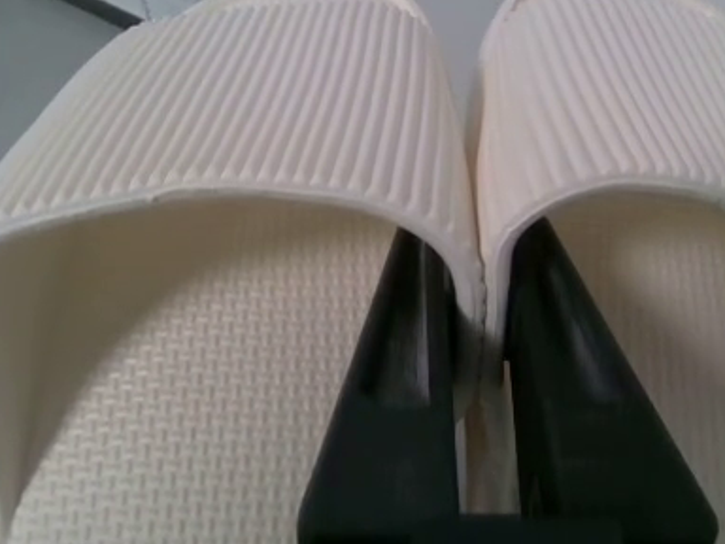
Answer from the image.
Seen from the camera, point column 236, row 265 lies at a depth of 18.3 cm.
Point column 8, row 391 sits 16.5 cm from the camera.
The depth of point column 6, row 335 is 16.4 cm.
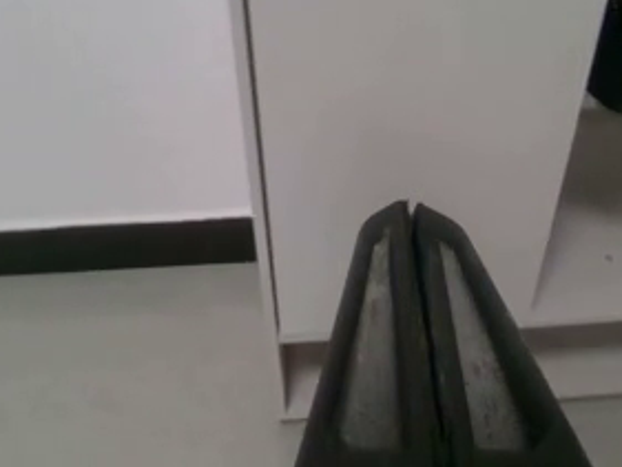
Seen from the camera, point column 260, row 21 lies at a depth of 52.5 cm.
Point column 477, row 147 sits 61.8 cm from the camera.
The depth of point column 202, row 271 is 107.4 cm.
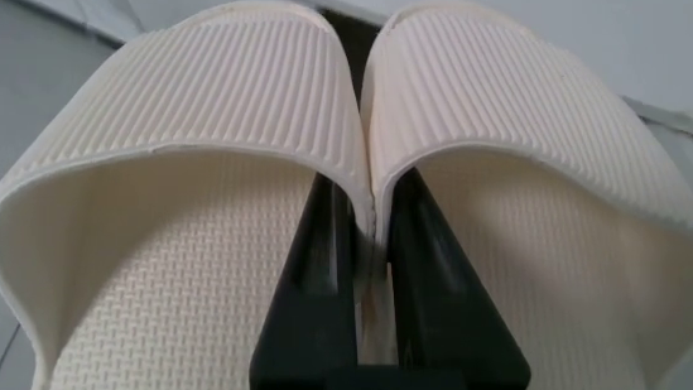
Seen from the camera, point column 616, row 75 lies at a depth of 32.4 cm.
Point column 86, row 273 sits 15.6 cm from the camera.
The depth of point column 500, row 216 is 15.8 cm.
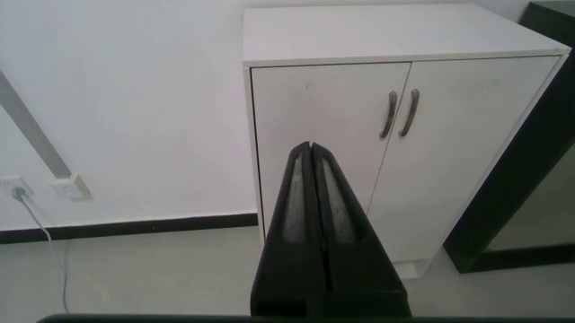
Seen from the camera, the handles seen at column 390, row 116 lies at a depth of 54.8 cm.
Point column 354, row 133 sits 57.7 cm from the camera.
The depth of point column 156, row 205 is 111.9 cm.
